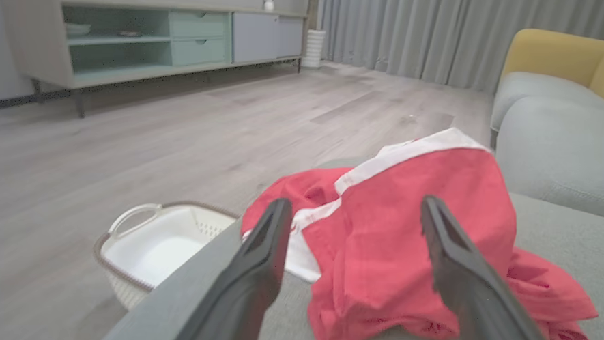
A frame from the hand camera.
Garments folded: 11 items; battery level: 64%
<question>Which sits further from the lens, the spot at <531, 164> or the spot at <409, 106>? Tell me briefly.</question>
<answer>The spot at <409, 106> sits farther back.</answer>
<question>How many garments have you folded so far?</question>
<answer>11 items</answer>
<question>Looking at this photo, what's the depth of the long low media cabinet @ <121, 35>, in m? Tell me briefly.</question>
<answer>The camera is 1.79 meters from the long low media cabinet @ <121, 35>.</answer>
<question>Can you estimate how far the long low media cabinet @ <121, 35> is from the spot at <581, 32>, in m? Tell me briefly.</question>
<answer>Best guess: 3.75 meters.</answer>
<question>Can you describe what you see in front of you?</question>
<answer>A crumpled red and white cloth lies on a grey upholstered surface between two dark gripper fingers, with a white basket on the wood-look floor and a long low cabinet behind.</answer>
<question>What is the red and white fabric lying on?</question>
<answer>It is lying on a grey upholstered surface.</answer>
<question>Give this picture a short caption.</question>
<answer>Gripper above crumpled red fabric</answer>
